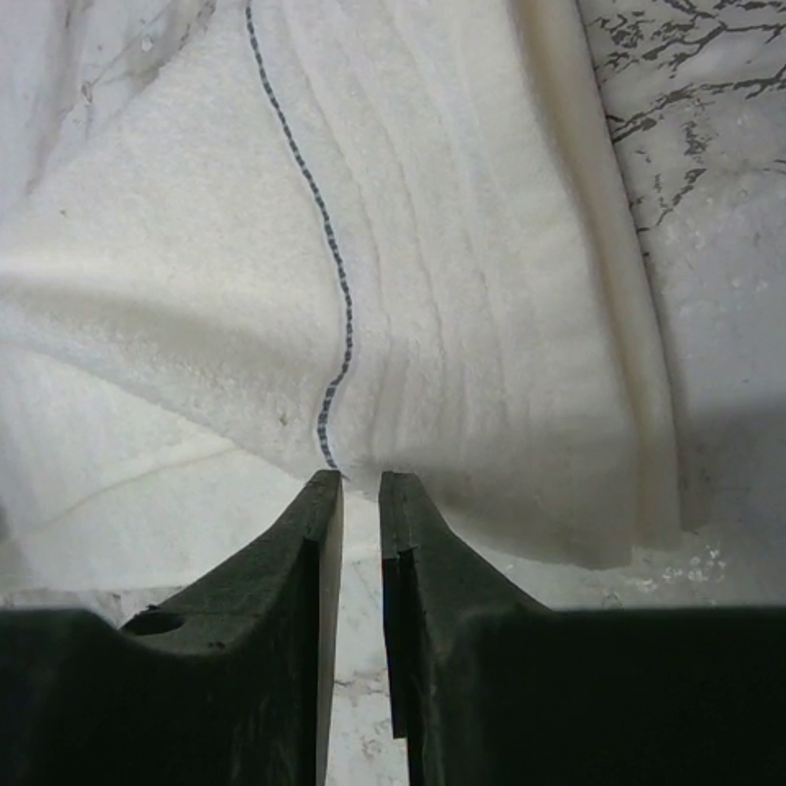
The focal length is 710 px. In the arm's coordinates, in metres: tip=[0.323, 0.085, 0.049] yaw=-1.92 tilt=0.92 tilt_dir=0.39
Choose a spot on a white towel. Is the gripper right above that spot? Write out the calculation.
White towel: at (316, 279)
Where the gripper would land: (426, 460)
Offset right in the picture ≈ -0.040 m
Offset up in the picture ≈ 0.039 m
Picture right, in the arm's axes = (cos(yaw), sin(yaw)) = (cos(-1.92), sin(-1.92)) = (-0.342, -0.940)
Picture up, in the arm's axes = (-sin(yaw), cos(yaw)) = (0.940, -0.342)
Move = offset right · picture right + offset up · picture up = -0.040 · (-0.342, -0.940) + 0.039 · (0.940, -0.342) = (0.050, 0.024) m
Target = tip + move = (0.323, 0.085) + (0.050, 0.024) = (0.373, 0.109) m
Distance to move = √(0.050² + 0.024²) = 0.055 m
Lined up (within 0.02 m)? 0.055 ≥ 0.02, so no
